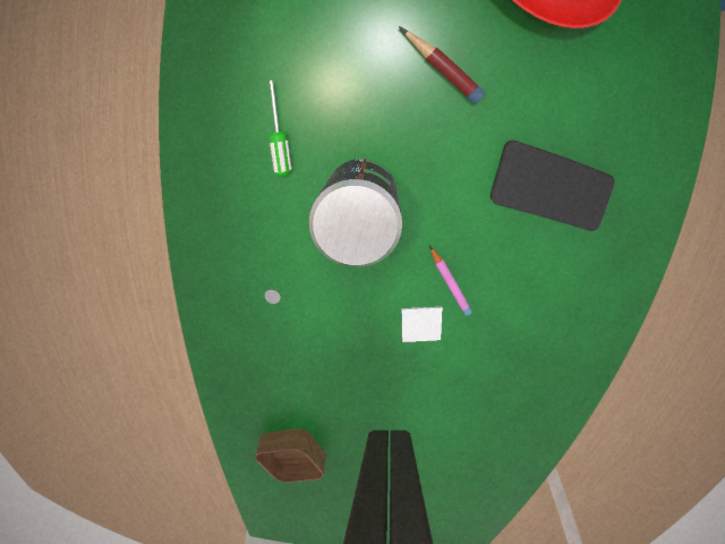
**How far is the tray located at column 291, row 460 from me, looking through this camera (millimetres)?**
600 mm.

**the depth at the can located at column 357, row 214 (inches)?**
10.9 in.

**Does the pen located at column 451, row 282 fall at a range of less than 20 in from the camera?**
Yes.

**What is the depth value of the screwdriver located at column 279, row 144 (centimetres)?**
34.2 cm.

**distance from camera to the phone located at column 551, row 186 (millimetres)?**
355 mm.

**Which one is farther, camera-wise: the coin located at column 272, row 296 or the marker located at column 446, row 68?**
The coin.

